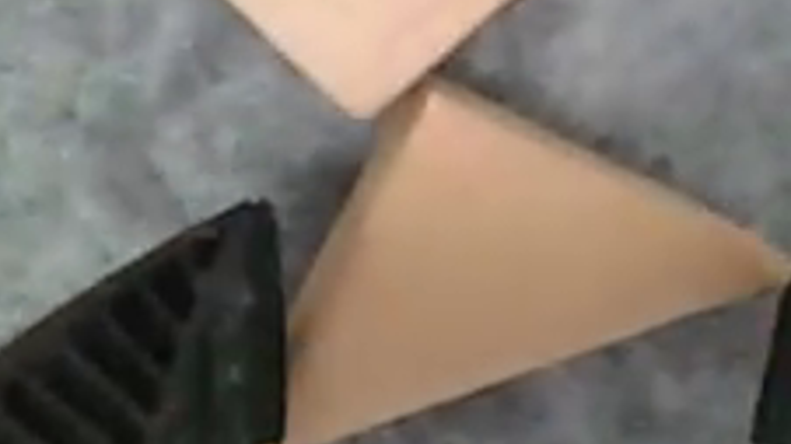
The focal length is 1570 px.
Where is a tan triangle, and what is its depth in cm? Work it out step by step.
Location: (484, 249)
Opposite edges: (444, 83), (543, 367)
Size in pixels = sqrt((543 - 444)^2 + (367 - 83)^2) = 301 px
Real size: about 2.5 cm
Distance = focal length * real size / size in pixels = 1570 * 2.5 / 301 = 13.0 cm
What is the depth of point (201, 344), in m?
0.108
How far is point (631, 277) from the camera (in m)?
0.125
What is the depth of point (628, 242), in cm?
12.4
